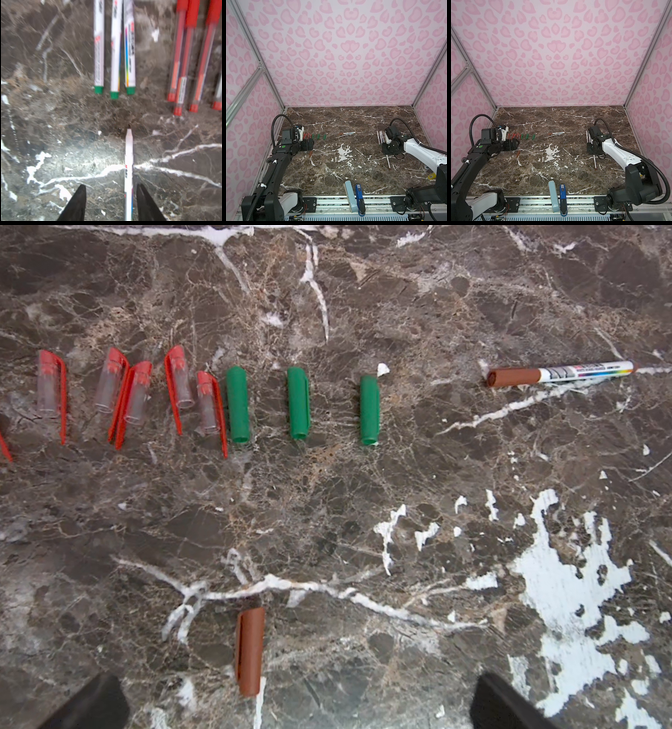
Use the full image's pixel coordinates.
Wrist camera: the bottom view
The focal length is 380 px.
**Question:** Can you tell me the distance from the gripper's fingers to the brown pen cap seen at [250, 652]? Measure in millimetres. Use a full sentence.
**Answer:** The Euclidean distance from the gripper fingertips to the brown pen cap seen at [250, 652] is 120 mm.

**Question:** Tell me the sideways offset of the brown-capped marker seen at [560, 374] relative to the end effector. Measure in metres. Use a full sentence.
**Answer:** Taken left-right from the claw, the brown-capped marker seen at [560, 374] is located 0.207 m to the right.

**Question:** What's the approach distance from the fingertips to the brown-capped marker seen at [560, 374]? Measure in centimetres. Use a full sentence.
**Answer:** In the pointing direction, the distance still to close between the jaws and the brown-capped marker seen at [560, 374] is 22.8 cm.

